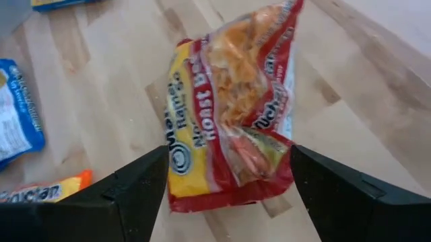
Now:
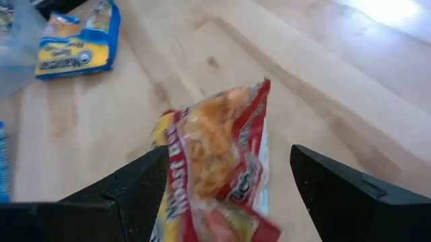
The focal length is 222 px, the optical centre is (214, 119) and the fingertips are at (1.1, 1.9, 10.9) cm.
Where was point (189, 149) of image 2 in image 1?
[215, 78]
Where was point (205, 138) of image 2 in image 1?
[231, 66]
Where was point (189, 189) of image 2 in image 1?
[216, 118]
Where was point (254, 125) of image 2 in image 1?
[282, 50]
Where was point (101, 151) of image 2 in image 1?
[119, 86]
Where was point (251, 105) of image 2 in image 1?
[280, 27]
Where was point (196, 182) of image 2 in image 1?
[223, 111]
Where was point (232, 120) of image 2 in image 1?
[259, 46]
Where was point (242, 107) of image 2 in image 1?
[271, 31]
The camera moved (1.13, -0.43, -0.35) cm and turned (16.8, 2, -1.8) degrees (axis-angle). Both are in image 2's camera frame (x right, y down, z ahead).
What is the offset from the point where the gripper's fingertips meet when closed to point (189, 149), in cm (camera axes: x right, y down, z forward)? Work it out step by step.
Match in image 1: (215, 78)
Lens distortion: small
Without the rotation = (215, 78) rotated by (-16.8, -2, 1.8) degrees = (207, 144)
Shift in x = 207 - 189 = 18 px
Pixels from centre = 207 - 214 = -7 px
Depth = (focal length × move right - pixels from centre × move ahead) / shift = (222 × 1.13 - (-7) × (-0.35)) / 18 = (250.86 - 2.45) / 18 = 248.41 / 18 = 13.8 cm
Right of the camera = (x - centre x) × depth / focal length = (189 - 214) × 13.8 / 222 = -1.6 cm
Down from the camera = (y - centre y) × depth / focal length = (149 - 119) × 13.8 / 222 = 1.9 cm
From the fingertips = (right, down, depth) - fingertips = (-1.6, 1.9, 13.8) - (1.1, 1.9, 10.9) = (-2.7, 0.0, 2.9) cm
If I closed now, would that point be between the fingertips? no
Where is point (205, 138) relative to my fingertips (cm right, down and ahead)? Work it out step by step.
Match in image 1: (231, 66)
Lens distortion: small
Without the rotation = (231, 66) rotated by (-16.8, -2, 1.8) degrees = (223, 133)
Shift in x = 223 - 205 = 18 px
Pixels from centre = 223 - 214 = 9 px
Depth = (focal length × move right - pixels from centre × move ahead) / shift = (222 × 1.13 - 9 × (-0.35)) / 18 = (250.86 - (-3.15)) / 18 = 254.01 / 18 = 14.1 cm
Right of the camera = (x - centre x) × depth / focal length = (205 - 214) × 14.1 / 222 = -0.6 cm
Down from the camera = (y - centre y) × depth / focal length = (138 - 119) × 14.1 / 222 = 1.2 cm
From the fingertips = (right, down, depth) - fingertips = (-0.6, 1.2, 14.1) - (1.1, 1.9, 10.9) = (-1.7, -0.7, 3.2) cm
If I closed now, would that point be between the fingertips? no
